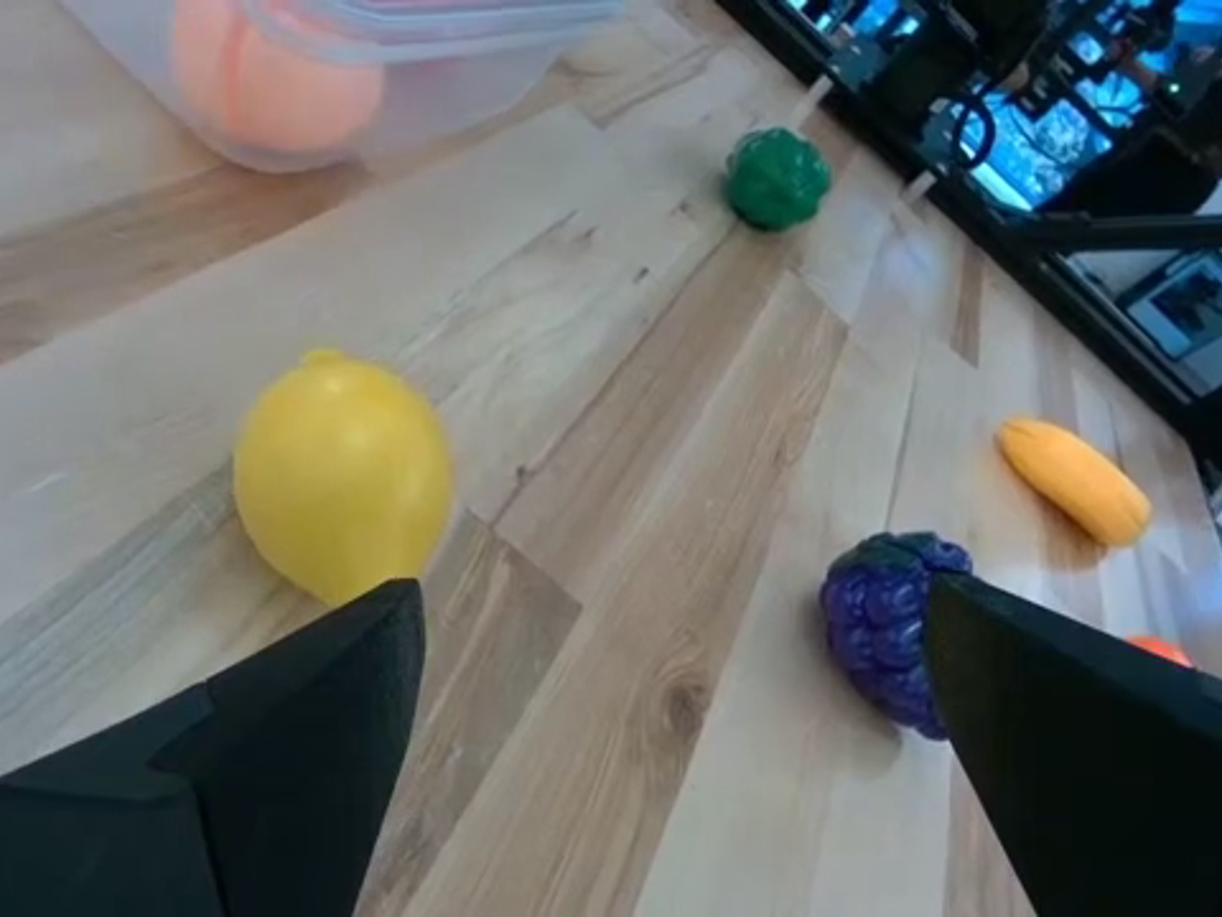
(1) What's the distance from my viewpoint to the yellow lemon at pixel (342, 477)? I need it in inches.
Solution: approx. 6 inches
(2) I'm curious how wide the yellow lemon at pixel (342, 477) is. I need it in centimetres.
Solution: approx. 5 centimetres
